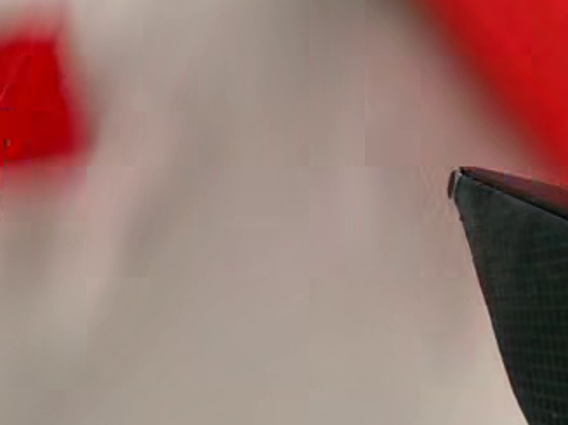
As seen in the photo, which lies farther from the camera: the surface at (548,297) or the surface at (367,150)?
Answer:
the surface at (367,150)
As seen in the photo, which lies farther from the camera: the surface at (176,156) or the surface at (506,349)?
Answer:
the surface at (176,156)
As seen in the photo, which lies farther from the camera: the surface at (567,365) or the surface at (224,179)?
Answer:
the surface at (224,179)
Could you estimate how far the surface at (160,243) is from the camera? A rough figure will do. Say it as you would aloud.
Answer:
fifteen centimetres
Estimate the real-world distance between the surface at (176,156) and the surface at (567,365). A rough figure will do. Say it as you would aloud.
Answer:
eleven centimetres
